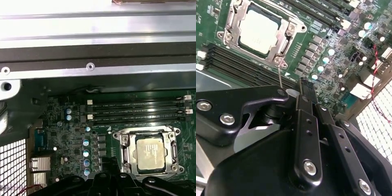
estimated depth of pixel <253, 73> - 236 millimetres
estimated depth of pixel <248, 46> - 212 millimetres
estimated depth of the cpu cover seen at <284, 44> - 206 millimetres
estimated depth of pixel <310, 156> - 70 millimetres
estimated depth of pixel <328, 99> - 255 millimetres
estimated depth of pixel <245, 10> - 186 millimetres
lens-to-pixel <306, 144> distance - 76 millimetres
